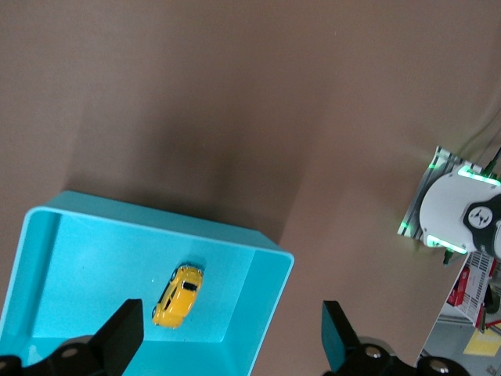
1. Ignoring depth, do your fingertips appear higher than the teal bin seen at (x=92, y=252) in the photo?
no
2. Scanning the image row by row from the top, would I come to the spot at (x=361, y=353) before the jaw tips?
no
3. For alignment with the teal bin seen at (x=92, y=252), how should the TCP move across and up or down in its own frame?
8.5 inches left, 1.9 inches down
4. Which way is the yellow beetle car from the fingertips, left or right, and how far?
4.1 inches left
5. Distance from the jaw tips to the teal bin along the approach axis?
10.2 inches
